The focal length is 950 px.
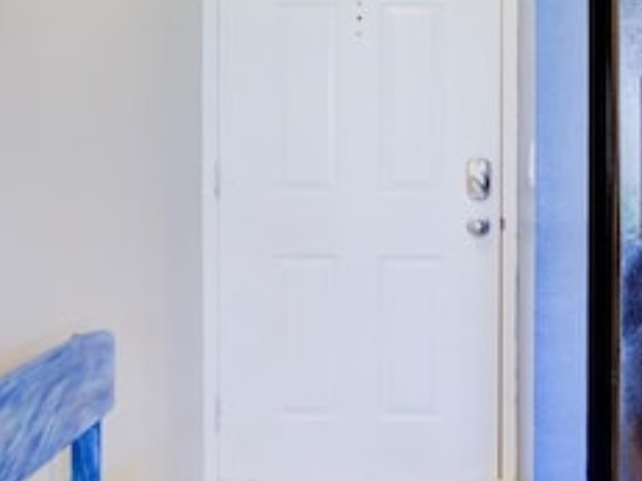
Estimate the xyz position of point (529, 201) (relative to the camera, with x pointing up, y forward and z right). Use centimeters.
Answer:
(10, 248, 56)

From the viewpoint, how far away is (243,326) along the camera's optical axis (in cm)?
330

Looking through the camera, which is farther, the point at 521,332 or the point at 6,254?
the point at 521,332

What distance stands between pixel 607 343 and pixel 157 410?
127 cm

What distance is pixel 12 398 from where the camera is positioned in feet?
5.65

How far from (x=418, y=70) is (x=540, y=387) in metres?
1.19

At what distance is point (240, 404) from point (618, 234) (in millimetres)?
1526

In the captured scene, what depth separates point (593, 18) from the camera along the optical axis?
95.1 inches

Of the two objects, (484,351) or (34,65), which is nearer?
(34,65)

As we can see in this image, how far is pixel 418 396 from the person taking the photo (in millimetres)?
3241

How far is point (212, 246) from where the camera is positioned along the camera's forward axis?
3270 mm

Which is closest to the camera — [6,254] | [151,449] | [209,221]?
[6,254]

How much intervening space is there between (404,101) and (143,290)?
3.44ft

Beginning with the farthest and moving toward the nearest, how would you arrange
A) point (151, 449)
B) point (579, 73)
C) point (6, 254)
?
point (151, 449)
point (579, 73)
point (6, 254)

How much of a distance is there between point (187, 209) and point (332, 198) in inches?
18.6

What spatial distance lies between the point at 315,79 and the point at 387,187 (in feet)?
1.42

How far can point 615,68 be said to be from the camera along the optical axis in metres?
2.26

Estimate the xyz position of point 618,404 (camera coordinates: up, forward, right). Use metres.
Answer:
(-0.41, 2.39, 0.75)

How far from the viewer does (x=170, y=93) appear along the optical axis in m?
2.86

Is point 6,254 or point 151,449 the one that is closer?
point 6,254

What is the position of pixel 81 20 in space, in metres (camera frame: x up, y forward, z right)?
(0.49, 2.14, -0.52)

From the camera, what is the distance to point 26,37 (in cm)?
187

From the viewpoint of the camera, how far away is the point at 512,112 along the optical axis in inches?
120
